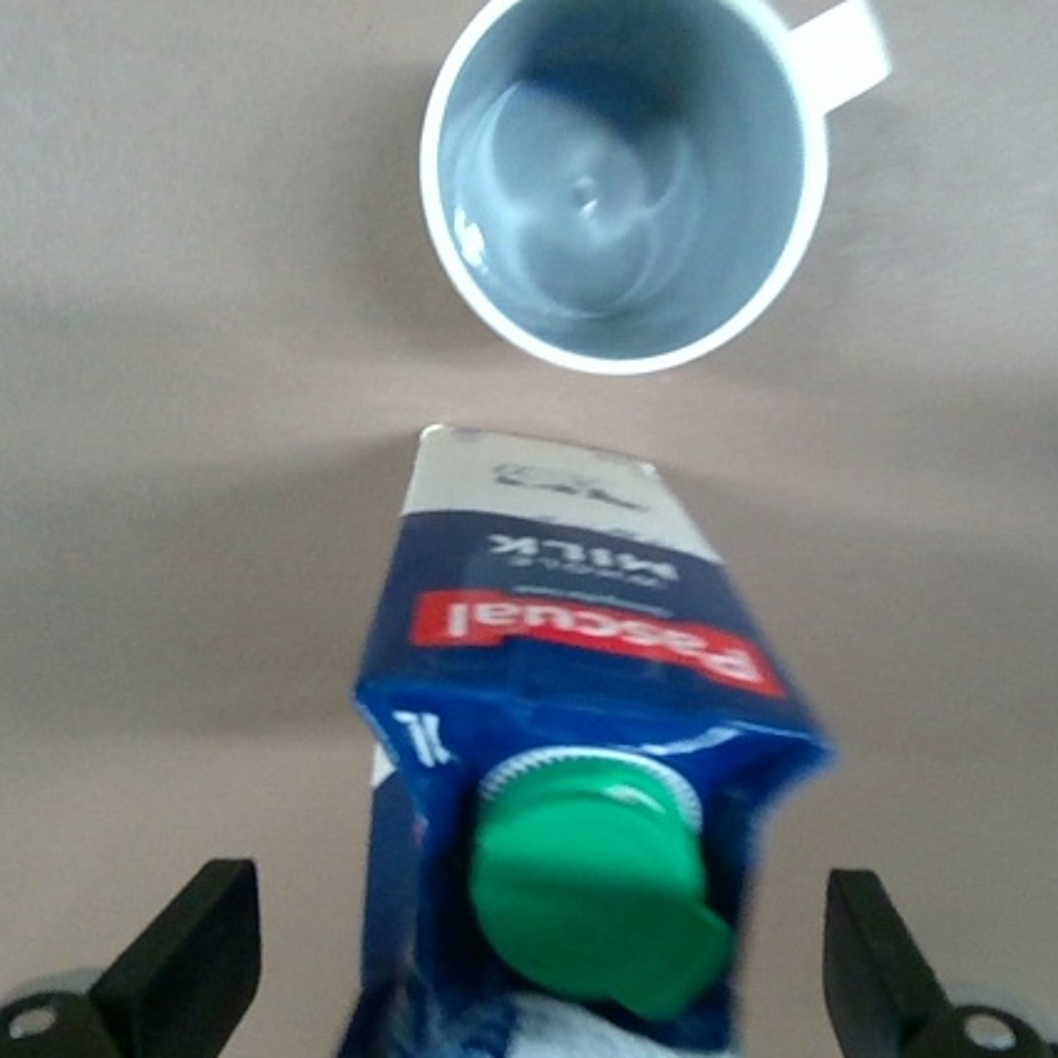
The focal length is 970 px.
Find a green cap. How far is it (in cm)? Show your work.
Location: (587, 875)
Edge pixels: (555, 751), (628, 1009)
Apparent size = √((628 − 555)² + (1009 − 751)²) = 268 px
Real size ≈ 3.8 cm
Distance from the camera = focal length × real size ÷ apparent size = 970 × 3.8 ÷ 268 = 13.8 cm
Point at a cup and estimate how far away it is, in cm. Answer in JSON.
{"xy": [627, 135], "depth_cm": 28.0}
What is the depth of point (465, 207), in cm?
27.7
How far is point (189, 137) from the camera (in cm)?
26.7
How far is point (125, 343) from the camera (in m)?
0.281
